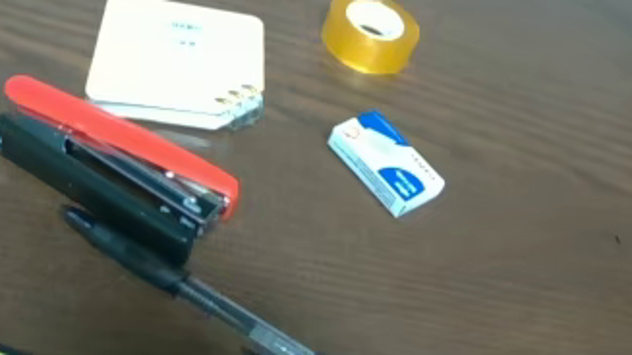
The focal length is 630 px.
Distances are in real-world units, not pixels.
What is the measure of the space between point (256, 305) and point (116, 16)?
0.164 m

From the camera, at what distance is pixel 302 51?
35.6 cm

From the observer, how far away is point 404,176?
0.295 metres

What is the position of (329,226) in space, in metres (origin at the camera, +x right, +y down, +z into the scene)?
(0.006, 0.022, 0.282)

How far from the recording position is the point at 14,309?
22.0cm

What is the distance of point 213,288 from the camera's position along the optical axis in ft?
0.809

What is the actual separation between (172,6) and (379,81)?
12.1 cm

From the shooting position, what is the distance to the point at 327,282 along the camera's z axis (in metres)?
0.263

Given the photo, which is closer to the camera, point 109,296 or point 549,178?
point 109,296

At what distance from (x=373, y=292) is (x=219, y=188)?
0.258 ft

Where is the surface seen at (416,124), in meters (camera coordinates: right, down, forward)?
(0.056, -0.029, 0.345)

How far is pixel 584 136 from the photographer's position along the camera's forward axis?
385 mm

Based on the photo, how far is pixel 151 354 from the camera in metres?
0.223

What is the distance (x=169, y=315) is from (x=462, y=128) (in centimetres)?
19.9

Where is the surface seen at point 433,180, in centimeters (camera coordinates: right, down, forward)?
(5.6, 0.1, 29.9)

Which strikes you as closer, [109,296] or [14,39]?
[109,296]

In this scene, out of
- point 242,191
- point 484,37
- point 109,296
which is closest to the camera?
point 109,296

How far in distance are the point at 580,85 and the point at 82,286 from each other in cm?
34.2

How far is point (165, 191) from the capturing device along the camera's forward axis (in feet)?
0.804

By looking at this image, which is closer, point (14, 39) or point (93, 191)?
point (93, 191)

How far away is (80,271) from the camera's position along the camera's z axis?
0.235m

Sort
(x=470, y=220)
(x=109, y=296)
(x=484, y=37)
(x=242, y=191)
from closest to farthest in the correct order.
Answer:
(x=109, y=296) → (x=242, y=191) → (x=470, y=220) → (x=484, y=37)

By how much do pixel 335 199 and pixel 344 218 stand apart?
11mm
